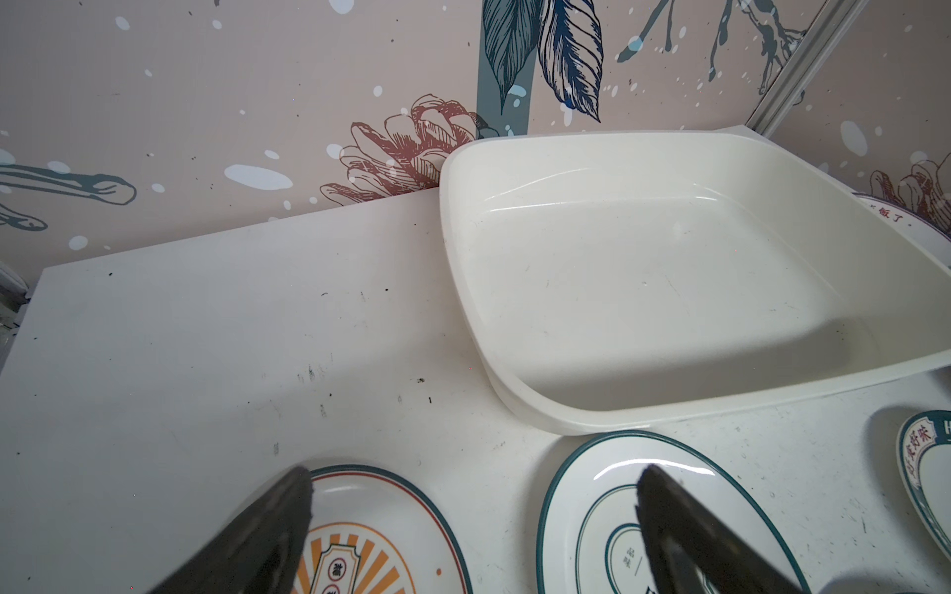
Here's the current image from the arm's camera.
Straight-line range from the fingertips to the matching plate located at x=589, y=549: 20.1 cm.
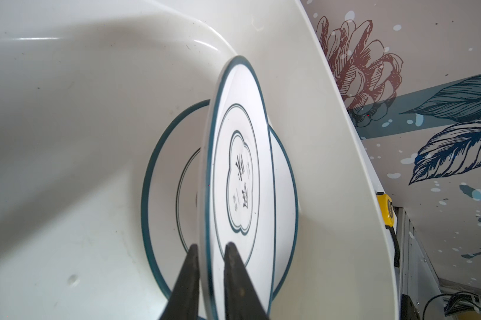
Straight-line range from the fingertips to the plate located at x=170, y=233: 7.2 cm.
